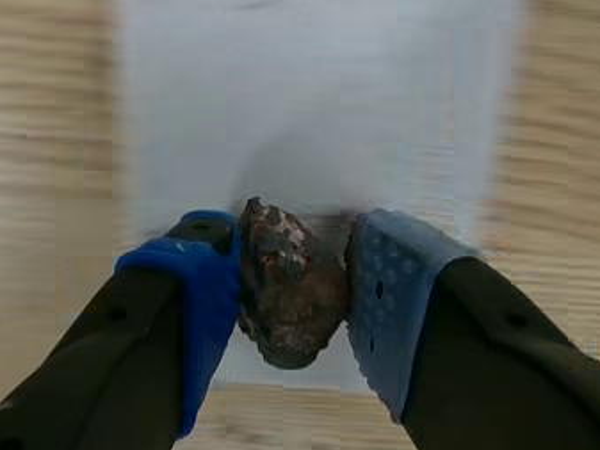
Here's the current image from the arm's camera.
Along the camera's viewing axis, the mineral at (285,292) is 0.131 meters out.
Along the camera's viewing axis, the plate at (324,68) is 0.114 meters out.
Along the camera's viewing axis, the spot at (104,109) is 0.123 meters out.
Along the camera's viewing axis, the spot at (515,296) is 0.107 meters out.
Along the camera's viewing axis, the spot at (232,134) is 0.120 meters out.
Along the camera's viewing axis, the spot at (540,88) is 0.119 meters out.
